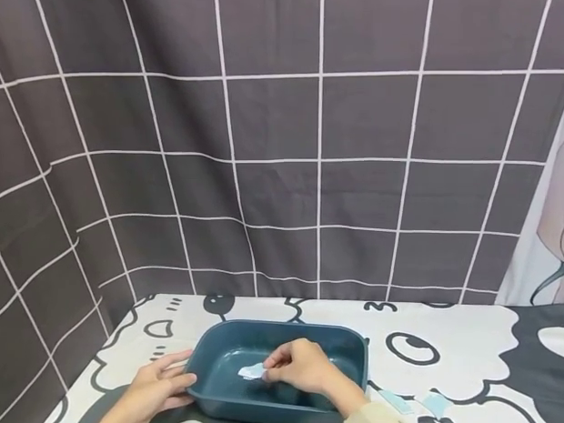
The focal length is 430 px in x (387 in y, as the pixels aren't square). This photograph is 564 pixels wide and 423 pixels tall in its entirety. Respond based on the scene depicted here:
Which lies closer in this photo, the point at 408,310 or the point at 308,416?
the point at 308,416

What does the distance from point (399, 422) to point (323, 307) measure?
0.364 m

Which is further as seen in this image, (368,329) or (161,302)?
(161,302)

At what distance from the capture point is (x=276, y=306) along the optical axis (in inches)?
30.25

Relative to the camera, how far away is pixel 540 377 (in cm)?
57.2

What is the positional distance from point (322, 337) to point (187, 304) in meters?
0.287

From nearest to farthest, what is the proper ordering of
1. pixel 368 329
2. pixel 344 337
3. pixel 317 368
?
1. pixel 317 368
2. pixel 344 337
3. pixel 368 329

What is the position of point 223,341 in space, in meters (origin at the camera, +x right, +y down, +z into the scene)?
(-0.092, 0.226, 0.648)

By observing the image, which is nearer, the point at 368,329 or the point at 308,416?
the point at 308,416

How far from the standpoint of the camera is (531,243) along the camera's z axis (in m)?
0.660

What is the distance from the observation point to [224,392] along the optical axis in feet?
1.860

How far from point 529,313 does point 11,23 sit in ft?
2.909

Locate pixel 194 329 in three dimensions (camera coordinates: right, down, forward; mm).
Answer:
(-151, 226, 713)

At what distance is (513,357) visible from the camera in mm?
610

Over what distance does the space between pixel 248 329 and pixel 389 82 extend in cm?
44.9

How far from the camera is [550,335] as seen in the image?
0.641 m

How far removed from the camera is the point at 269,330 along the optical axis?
0.672 metres

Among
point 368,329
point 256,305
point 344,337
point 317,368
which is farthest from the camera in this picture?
point 256,305

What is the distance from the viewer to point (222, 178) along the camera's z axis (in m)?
0.678

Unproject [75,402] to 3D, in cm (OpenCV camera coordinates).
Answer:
(-29.5, 30.2, 57.9)

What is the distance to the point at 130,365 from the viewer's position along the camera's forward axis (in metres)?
0.647

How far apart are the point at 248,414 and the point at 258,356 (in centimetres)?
10.8

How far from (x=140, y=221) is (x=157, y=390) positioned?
0.344 meters
